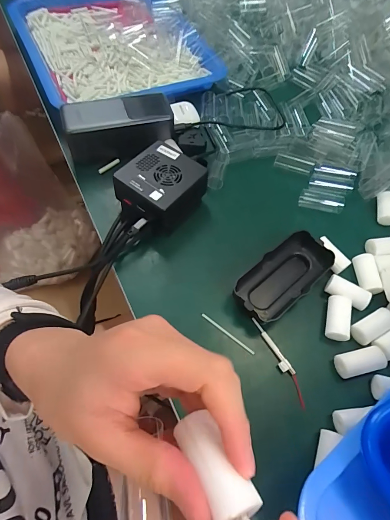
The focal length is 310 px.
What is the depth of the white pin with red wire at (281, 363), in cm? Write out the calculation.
Endpoints: (252, 316), (304, 405)
Actual size ≈ 9.5 cm
Size in the image = sqrt((304 - 252)^2 + (405 - 316)^2) = 103 px
Distance from the camera = focal length * actual size / size in the image = 310 * 9.5 / 103 = 28.6 cm
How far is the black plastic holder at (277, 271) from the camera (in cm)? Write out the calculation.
Endpoints: (246, 310), (320, 242)
Actual size ≈ 10.3 cm
Size in the image = sqrt((320 - 246)^2 + (310 - 242)^2) = 100 px
Distance from the camera = focal length * actual size / size in the image = 310 * 10.3 / 100 = 31.9 cm
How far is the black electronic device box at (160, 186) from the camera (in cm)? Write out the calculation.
Endpoints: (125, 219), (194, 160)
Actual size ≈ 10.1 cm
Size in the image = sqrt((194 - 125)^2 + (219 - 160)^2) = 91 px
Distance from the camera = focal length * actual size / size in the image = 310 * 10.1 / 91 = 34.4 cm
